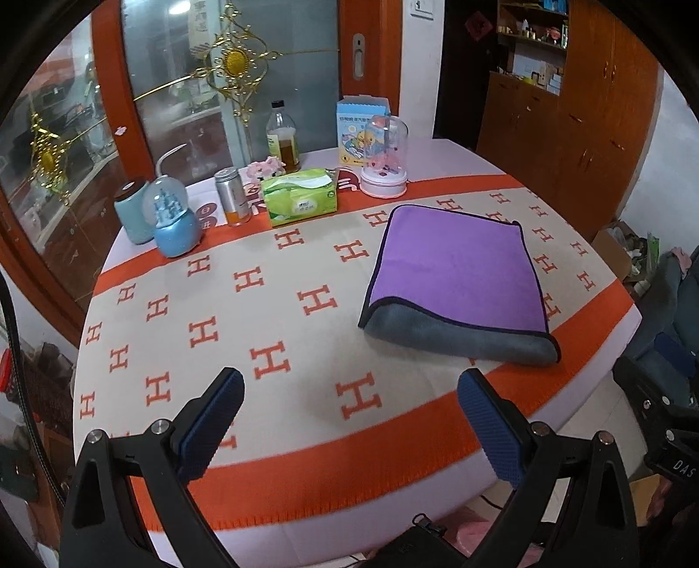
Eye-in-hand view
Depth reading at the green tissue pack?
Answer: About 0.46 metres from the camera.
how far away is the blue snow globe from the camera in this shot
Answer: It's roughly 0.41 metres from the lens.
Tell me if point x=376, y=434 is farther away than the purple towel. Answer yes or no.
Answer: no
